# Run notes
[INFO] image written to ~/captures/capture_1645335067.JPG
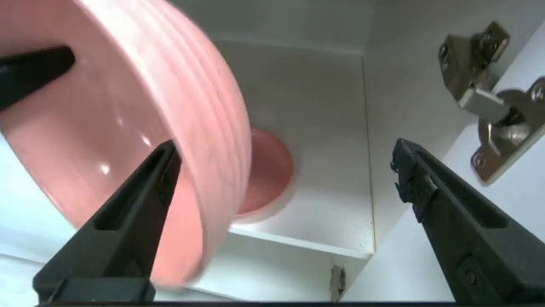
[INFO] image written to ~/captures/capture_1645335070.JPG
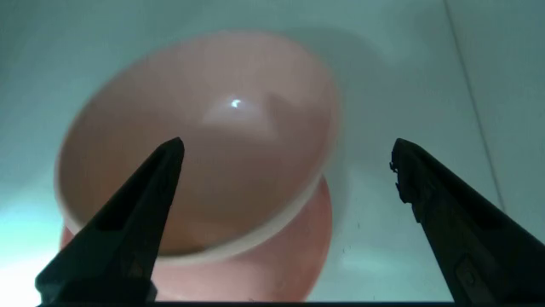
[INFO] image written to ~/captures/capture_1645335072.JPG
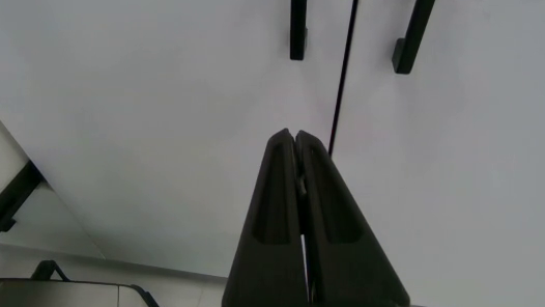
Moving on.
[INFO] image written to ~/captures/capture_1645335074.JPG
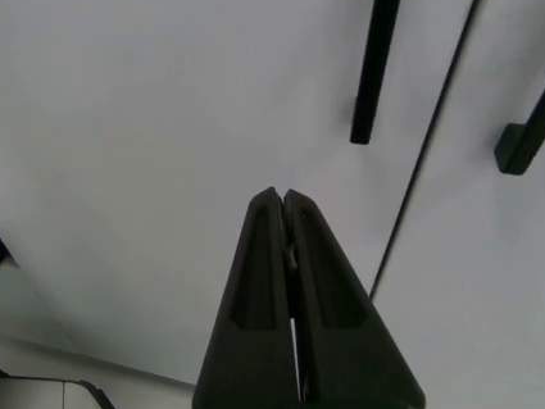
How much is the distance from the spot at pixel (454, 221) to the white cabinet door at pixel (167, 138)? Approx. 18.1cm.
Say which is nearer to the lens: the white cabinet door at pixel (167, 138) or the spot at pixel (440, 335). The white cabinet door at pixel (167, 138).
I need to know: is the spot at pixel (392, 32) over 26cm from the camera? No.
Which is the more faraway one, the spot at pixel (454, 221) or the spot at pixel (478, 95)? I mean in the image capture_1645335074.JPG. The spot at pixel (454, 221).
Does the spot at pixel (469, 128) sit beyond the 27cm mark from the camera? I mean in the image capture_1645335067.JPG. No.
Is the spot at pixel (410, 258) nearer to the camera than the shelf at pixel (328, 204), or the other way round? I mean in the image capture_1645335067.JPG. The spot at pixel (410, 258).
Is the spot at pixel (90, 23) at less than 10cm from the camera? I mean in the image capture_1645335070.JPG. No.
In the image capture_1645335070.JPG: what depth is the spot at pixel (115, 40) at Approx. 27.8cm.
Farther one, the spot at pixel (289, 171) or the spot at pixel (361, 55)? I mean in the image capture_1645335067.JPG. The spot at pixel (361, 55).
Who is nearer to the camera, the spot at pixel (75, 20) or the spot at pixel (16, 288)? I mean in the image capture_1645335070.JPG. The spot at pixel (16, 288).
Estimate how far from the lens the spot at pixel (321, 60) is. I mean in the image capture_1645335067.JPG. Approx. 56.4cm.
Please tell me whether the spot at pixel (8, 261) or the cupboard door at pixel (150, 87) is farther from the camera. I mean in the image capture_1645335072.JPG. The spot at pixel (8, 261).
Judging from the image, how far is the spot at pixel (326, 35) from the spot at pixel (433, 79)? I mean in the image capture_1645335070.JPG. Approx. 9.8cm.
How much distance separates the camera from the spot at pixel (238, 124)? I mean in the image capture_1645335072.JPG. Approx. 30.5cm.
